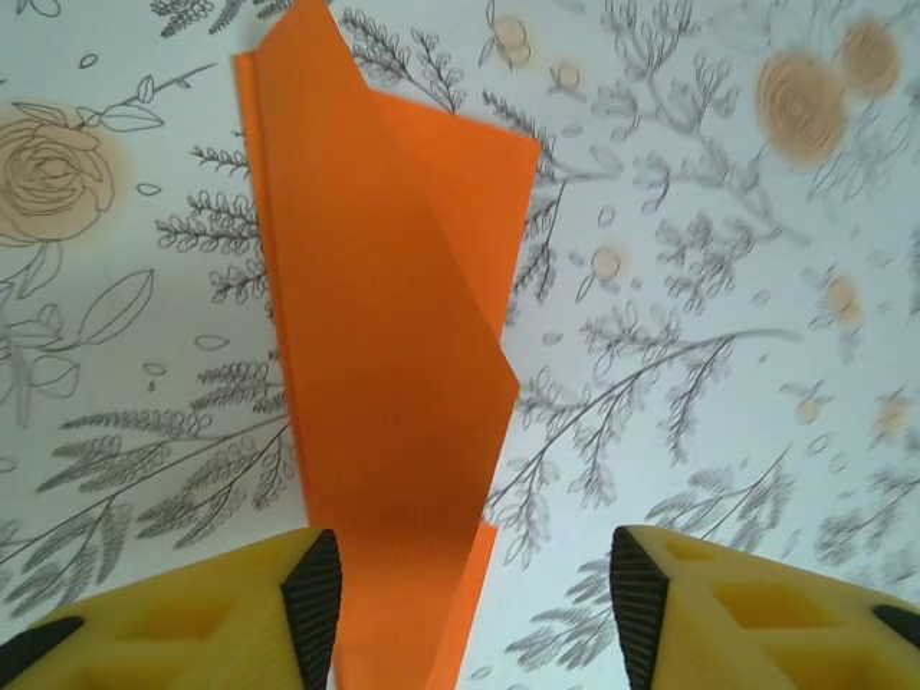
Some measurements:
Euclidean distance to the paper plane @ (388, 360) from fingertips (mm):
44
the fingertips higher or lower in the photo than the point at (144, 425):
lower
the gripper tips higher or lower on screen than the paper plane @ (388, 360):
lower
